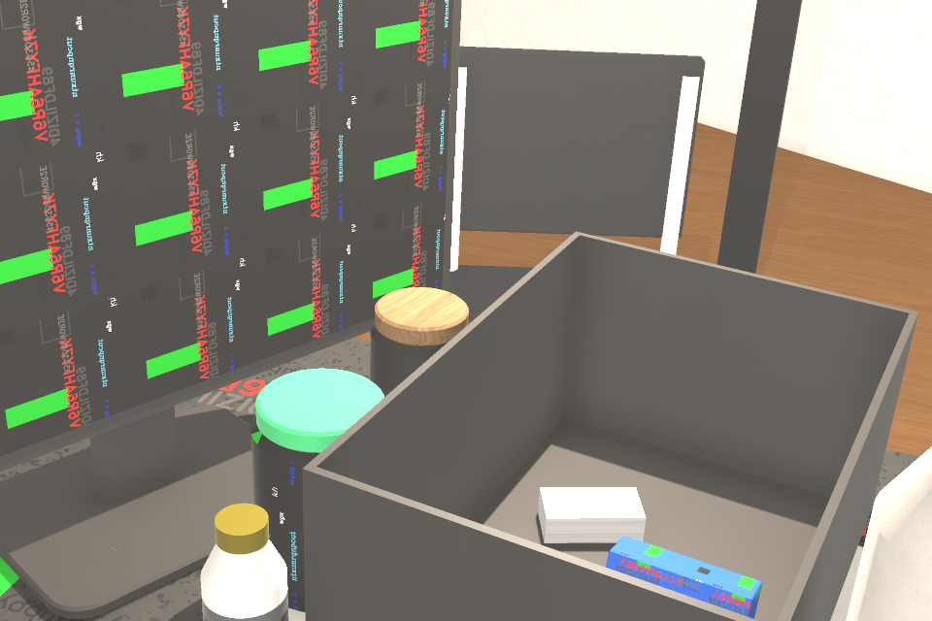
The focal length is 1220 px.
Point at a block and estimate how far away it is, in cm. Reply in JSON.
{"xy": [590, 514], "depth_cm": 87.2}
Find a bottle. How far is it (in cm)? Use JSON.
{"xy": [244, 570], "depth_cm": 68.2}
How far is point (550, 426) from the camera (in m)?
1.006
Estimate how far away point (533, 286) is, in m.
0.888
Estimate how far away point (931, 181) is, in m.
3.885
